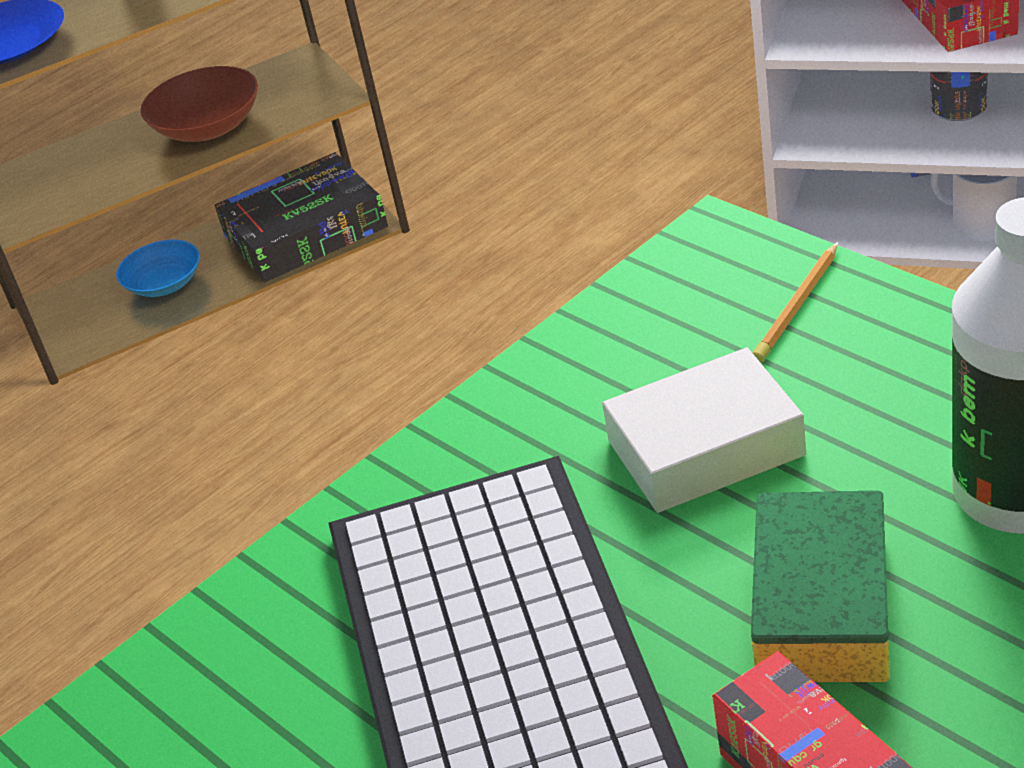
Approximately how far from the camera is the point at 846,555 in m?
0.831

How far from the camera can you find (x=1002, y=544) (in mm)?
866

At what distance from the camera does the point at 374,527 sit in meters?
0.923

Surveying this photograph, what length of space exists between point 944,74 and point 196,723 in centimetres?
169.7

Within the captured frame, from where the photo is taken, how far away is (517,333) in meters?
2.401

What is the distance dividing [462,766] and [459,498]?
177 mm

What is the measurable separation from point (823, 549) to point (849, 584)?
0.026 meters

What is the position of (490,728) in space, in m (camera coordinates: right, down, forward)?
(-0.010, 0.159, 0.808)

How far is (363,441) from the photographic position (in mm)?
2279

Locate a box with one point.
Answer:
[704, 429]

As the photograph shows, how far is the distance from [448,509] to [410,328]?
5.020ft

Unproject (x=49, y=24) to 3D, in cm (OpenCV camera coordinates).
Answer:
(-61.0, -47.4, 230.5)

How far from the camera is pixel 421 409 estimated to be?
2310 mm

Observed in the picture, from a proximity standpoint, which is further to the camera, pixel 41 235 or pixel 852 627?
pixel 41 235

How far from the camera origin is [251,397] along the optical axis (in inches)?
93.99

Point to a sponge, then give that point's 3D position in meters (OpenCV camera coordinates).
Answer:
[822,584], at (0.146, 0.094, 0.820)

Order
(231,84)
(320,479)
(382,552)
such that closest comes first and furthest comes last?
(382,552) < (320,479) < (231,84)

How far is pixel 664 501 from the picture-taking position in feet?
3.010

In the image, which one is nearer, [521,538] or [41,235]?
[521,538]
